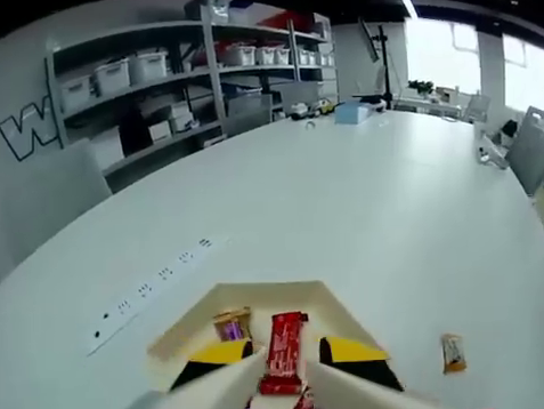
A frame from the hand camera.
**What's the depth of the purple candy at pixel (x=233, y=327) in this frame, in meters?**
The depth is 0.202 m.

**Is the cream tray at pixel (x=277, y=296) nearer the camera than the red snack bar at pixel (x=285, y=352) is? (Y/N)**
N

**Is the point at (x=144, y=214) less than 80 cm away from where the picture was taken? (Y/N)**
Y

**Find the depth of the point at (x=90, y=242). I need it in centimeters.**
Depth: 45.6 cm.

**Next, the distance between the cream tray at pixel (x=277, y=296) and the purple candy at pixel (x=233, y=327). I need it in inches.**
Approximately 2.3 in.

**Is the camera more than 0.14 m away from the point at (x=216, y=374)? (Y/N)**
N

